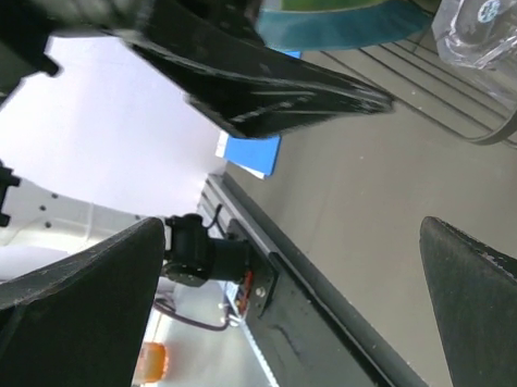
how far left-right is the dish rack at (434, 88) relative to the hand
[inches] right 5 in
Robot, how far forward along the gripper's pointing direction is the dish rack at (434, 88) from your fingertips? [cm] ~24 cm
